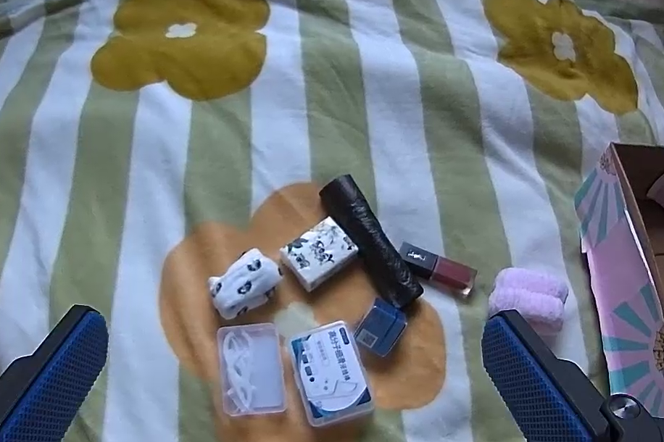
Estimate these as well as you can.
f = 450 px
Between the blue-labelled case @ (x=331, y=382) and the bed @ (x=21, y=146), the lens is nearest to the blue-labelled case.
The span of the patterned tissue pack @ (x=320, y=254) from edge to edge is 6.6 cm.
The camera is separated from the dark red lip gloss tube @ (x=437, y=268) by 42.4 cm.
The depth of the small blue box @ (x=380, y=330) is 37.4 cm.
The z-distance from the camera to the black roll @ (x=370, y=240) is 43.2 cm.
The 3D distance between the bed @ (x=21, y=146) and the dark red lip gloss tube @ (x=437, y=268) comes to 50.6 cm.
